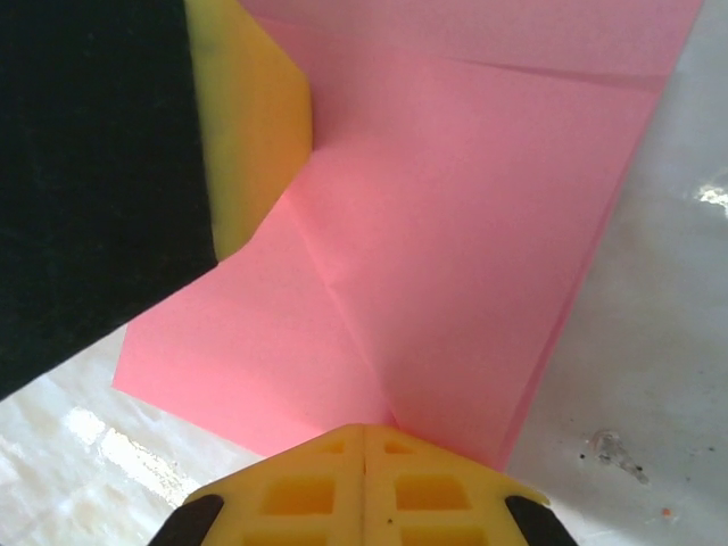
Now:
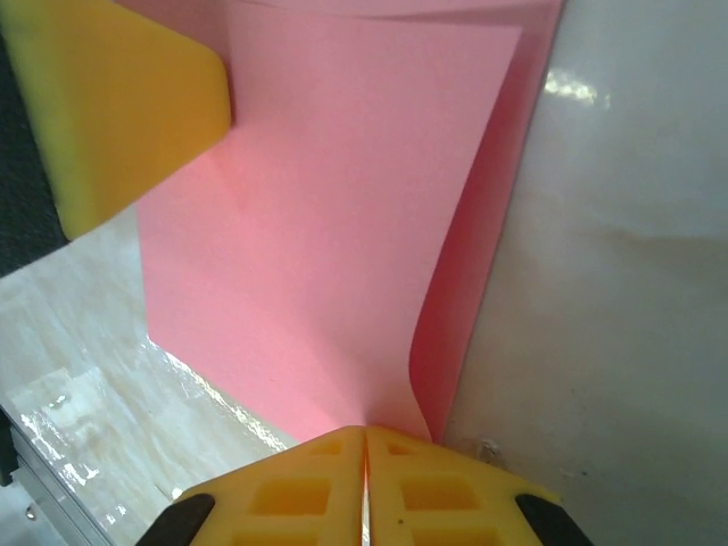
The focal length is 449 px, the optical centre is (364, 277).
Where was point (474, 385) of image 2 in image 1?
[597, 380]
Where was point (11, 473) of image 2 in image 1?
out of view
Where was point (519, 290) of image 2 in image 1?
[647, 286]
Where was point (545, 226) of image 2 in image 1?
[675, 226]
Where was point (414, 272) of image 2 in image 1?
[535, 279]
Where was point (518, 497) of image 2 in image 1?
on the gripper
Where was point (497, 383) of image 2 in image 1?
[621, 376]
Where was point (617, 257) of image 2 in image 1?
out of view
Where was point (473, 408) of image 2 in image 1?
[595, 403]
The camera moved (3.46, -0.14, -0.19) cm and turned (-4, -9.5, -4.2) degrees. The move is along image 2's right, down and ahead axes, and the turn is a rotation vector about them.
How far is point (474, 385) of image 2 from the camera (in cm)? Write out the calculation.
Same point in image 1: (597, 380)
Lens distortion: small
Corrected for the turn = (597, 380) rotated by (4, 9.5, 4.2) degrees = (688, 378)
Disparity in x = 688 − 474 = 214 px
Pixels from centre = 688 − 364 = 324 px
Depth = (focal length × move right − pixels from centre × move ahead) ÷ disparity = (449 × 3.46 − 324 × (-0.19)) ÷ 214 = (1553.54 − (-61.56)) ÷ 214 = 1615.1 ÷ 214 = 7.5 cm
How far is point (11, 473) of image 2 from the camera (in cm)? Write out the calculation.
Same point in image 1: out of view, so can't triangulate
Depth ≈ 29.2 cm
